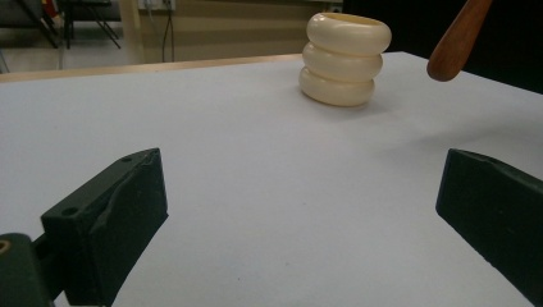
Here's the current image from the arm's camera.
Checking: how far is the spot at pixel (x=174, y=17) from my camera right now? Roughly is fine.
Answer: It's roughly 56in from the lens.
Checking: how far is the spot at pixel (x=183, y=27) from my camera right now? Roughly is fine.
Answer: It's roughly 58in from the lens.
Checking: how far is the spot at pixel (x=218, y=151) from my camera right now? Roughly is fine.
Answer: It's roughly 10in from the lens.
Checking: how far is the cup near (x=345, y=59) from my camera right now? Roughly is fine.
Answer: It's roughly 13in from the lens.
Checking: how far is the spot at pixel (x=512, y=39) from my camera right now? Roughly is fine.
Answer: It's roughly 27in from the lens.
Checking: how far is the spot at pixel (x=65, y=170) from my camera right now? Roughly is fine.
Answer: It's roughly 8in from the lens.
